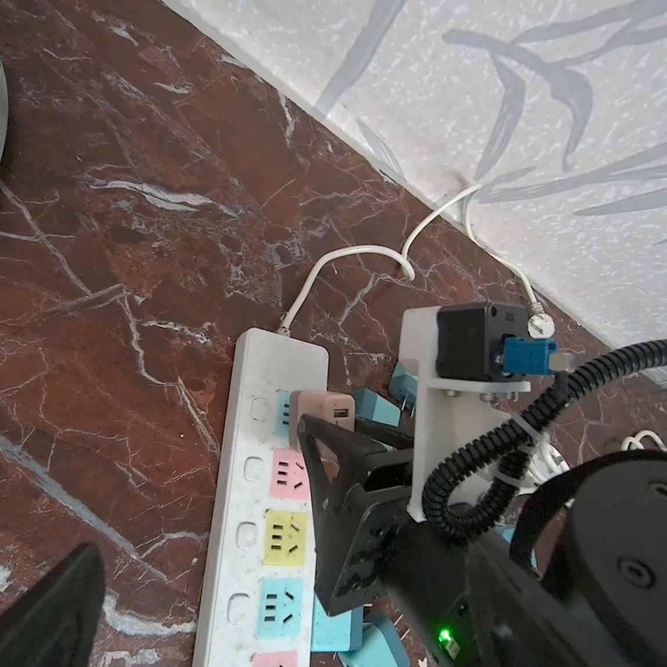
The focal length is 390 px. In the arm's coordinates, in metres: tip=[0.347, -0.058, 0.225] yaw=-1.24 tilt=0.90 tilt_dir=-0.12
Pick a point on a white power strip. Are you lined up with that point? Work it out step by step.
White power strip: pixel (250, 651)
Going straight down, the gripper lands at: (140, 509)
Error right in the picture ≈ 0.075 m
Error up in the picture ≈ -0.084 m
Picture right, in the arm's axes = (cos(yaw), sin(yaw)) = (cos(-1.24), sin(-1.24)) = (0.325, -0.946)
Picture up, in the arm's axes = (-sin(yaw), cos(yaw)) = (0.946, 0.325)
Move = error right × picture right + error up × picture up = 0.075 × (0.325, -0.946) + (-0.084) × (0.946, 0.325) = (-0.055, -0.098) m
New position = tip + move = (0.347, -0.058) + (-0.055, -0.098) = (0.292, -0.156) m
Distance to move = √((-0.055)² + (-0.098)²) = 0.112 m
Lined up (within 0.02 m)? 0.112 ≥ 0.02, so no
